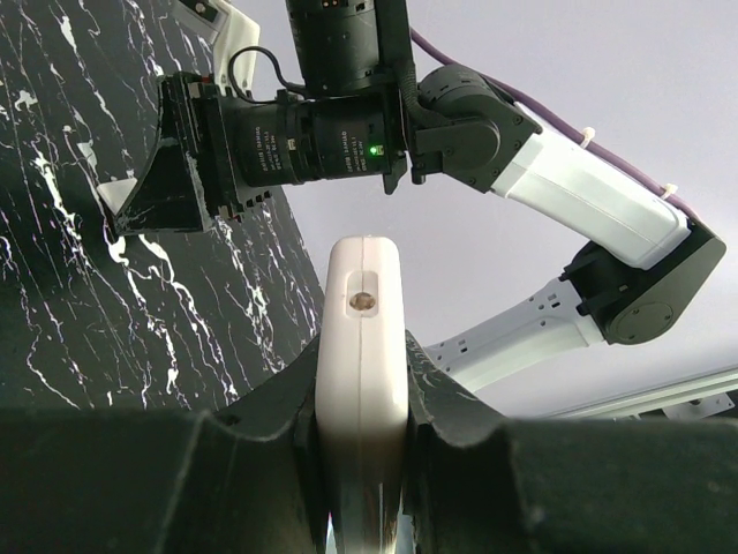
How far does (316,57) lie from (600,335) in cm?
35.1

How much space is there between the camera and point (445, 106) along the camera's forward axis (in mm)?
281

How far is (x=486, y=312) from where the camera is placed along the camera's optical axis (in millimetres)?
817

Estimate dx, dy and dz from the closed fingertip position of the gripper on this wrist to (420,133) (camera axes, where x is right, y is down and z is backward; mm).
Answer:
(33, -111, -129)

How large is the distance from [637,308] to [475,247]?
0.41m

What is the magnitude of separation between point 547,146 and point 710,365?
727 mm

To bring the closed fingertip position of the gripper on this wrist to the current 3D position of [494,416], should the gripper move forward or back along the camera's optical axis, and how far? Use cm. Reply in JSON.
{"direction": "back", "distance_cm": 6.9}

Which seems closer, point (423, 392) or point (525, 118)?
point (423, 392)

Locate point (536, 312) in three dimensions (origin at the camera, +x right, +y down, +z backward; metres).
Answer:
(0.168, 0.031, -0.453)

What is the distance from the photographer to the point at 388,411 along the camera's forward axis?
0.08m

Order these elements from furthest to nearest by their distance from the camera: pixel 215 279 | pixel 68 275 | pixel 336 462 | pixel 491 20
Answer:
1. pixel 491 20
2. pixel 215 279
3. pixel 68 275
4. pixel 336 462

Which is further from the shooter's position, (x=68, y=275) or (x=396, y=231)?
(x=396, y=231)

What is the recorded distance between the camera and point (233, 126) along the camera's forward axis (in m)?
0.30

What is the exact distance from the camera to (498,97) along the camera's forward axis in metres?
0.30

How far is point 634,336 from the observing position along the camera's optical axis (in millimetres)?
416

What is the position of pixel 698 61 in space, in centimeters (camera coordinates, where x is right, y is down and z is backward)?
(51.0, -34.2, -69.3)

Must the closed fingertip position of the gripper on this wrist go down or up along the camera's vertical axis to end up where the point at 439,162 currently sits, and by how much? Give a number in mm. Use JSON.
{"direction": "up", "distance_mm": 97}

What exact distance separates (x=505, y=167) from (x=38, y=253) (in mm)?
300

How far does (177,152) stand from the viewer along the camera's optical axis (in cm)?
29.7

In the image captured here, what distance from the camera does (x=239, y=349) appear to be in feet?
1.47

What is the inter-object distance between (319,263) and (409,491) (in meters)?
0.72

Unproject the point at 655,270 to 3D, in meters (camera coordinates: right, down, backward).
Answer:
(0.242, -0.009, -0.379)

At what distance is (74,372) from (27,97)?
0.18m

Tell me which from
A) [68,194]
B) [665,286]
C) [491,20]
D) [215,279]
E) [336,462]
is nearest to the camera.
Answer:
[336,462]

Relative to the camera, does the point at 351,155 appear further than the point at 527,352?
No

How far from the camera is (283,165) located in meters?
0.30

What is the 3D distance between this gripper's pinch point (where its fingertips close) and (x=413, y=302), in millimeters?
685
